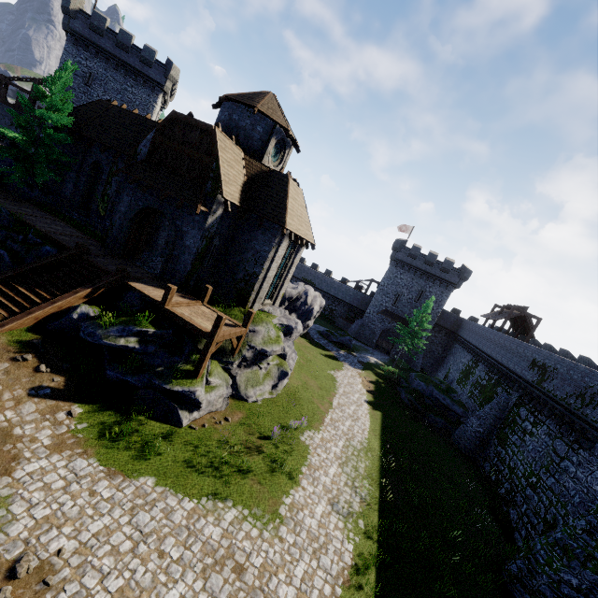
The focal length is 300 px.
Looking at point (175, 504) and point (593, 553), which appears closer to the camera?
point (175, 504)

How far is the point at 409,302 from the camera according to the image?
153ft

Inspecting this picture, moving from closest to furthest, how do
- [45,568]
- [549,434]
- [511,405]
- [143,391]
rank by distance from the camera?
[45,568], [143,391], [549,434], [511,405]

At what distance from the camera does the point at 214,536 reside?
368 inches

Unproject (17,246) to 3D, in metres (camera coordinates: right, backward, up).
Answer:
(-13.70, -14.54, 2.57)

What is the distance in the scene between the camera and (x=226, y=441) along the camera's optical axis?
13.5 m

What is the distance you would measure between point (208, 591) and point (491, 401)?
89.9ft

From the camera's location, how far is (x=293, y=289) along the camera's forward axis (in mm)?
25844

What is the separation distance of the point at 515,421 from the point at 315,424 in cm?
1553

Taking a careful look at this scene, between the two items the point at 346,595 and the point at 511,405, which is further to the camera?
the point at 511,405

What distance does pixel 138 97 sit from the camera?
3653 centimetres

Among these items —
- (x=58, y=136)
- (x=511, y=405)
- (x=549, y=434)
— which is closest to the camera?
(x=549, y=434)

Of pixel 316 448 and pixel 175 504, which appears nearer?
pixel 175 504

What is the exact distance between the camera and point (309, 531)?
435 inches

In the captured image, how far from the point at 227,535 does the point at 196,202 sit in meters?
14.5

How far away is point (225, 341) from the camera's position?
1680 centimetres

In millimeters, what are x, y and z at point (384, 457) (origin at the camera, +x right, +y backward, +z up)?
(5254, -18375, -9733)

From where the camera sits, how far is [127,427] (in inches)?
462

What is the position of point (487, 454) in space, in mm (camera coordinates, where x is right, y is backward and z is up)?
(14729, -23391, -12170)

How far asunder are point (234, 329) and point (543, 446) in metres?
19.9

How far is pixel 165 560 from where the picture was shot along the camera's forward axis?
820 cm

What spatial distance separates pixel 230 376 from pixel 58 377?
7671mm

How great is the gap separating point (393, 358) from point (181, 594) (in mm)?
43693
